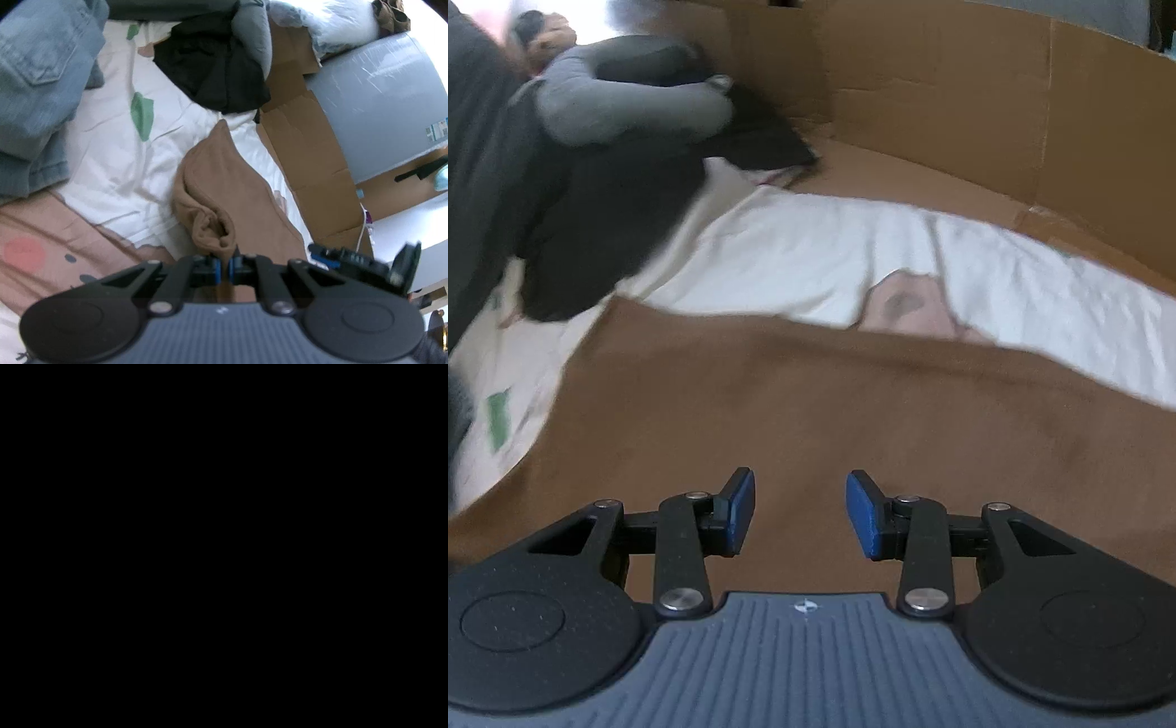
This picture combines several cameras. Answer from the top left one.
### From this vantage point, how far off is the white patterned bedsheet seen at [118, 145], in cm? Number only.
20.3

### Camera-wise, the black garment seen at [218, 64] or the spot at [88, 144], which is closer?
spot at [88, 144]

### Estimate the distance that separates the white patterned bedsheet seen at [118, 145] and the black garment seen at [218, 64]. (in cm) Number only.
26.8

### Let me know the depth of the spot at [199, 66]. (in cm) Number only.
32.9

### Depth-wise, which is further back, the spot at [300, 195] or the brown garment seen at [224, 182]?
spot at [300, 195]

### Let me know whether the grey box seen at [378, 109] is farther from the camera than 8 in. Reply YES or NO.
YES

